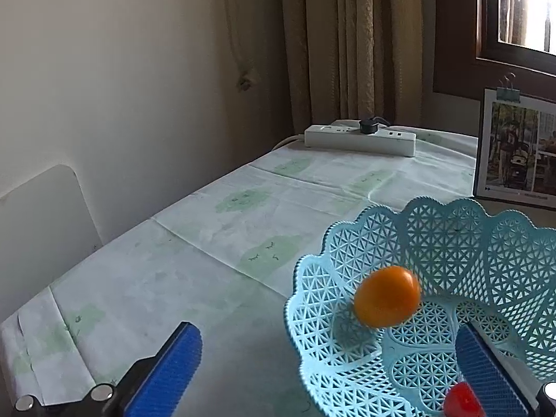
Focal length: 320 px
Prompt: Would the red tomato near [463, 410] need a longer hook than the white power strip to pull it in to the camera?
Response: No.

Prompt: In a camera frame with z pointing forward, is the z-offset from the orange near [388, 295] to the white power strip negative or positive?
Response: Positive.

Prompt: If this photo were flipped top to bottom, which half would the part of the light blue lattice basket near [497, 272] appear in, right or left?
Response: Right.

